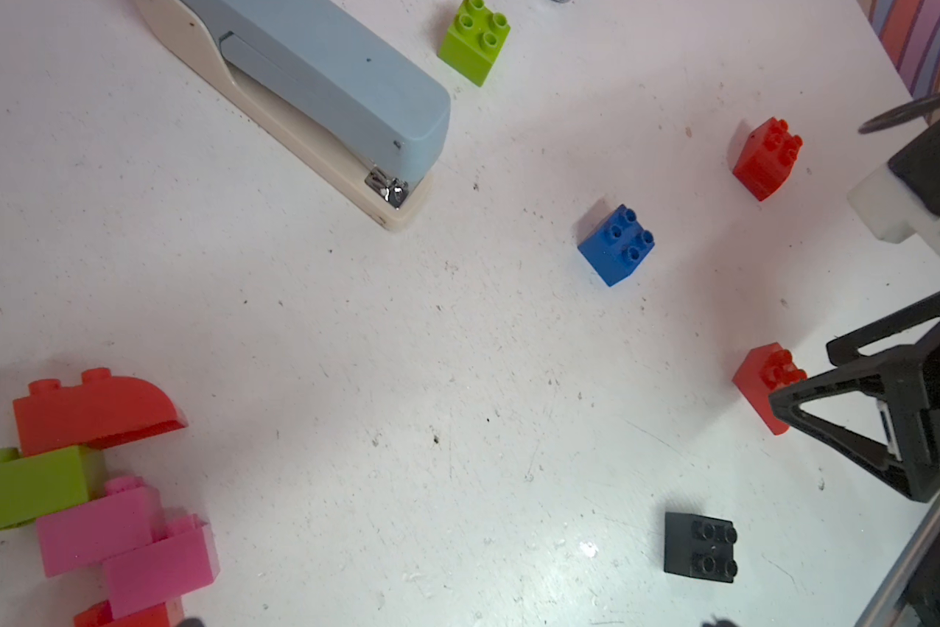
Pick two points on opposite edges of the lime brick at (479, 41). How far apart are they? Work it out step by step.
Actual size ≈ 3.1 cm
Opposite edges: (451, 26), (499, 52)
Size in pixels = √((499 − 451)² + (52 − 26)²) = 55 px
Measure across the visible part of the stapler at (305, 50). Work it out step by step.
Actual size ≈ 6.6 cm
Opposite edges: (251, 117), (340, 9)
Size in pixels = √((340 − 251)² + (117 − 9)²) = 140 px
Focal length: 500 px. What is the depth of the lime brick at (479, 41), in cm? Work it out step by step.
Distance = focal length × actual size ÷ size in pixels = 500 × 3.1 ÷ 55 = 28.2 cm
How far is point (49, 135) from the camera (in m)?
0.216
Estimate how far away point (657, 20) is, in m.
0.374
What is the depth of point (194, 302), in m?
0.222
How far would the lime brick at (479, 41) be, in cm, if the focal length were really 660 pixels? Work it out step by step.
Distance = focal length × actual size ÷ size in pixels = 660 × 3.1 ÷ 55 = 37.2 cm
